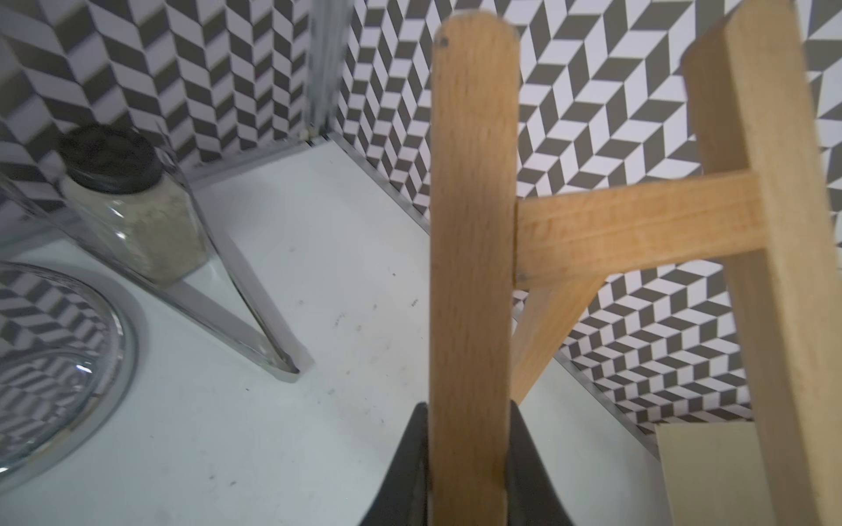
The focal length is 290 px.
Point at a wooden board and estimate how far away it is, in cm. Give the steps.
Pixel: (475, 46)
Opposite edges: (431, 268), (513, 270)
Span in the image = √((513 - 431)² + (270 - 268)²) = 82 px
Physical span ≈ 1.9 cm
Distance from the camera = focal length · physical span / span in the image = 290 · 1.9 / 82 = 6.7 cm
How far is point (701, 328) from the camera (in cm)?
36.2
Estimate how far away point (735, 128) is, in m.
0.086
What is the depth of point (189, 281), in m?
0.296
